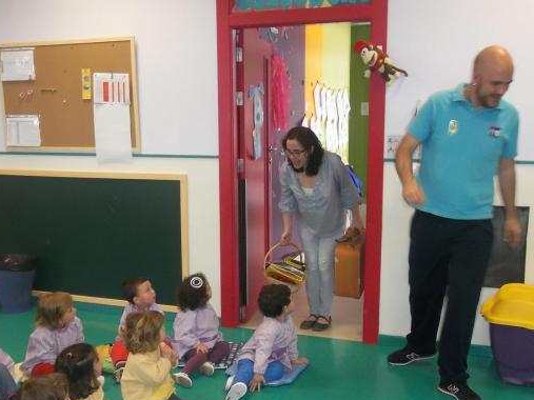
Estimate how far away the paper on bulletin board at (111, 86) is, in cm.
419.5
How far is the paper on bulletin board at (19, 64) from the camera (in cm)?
443.4
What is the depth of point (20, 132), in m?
4.523
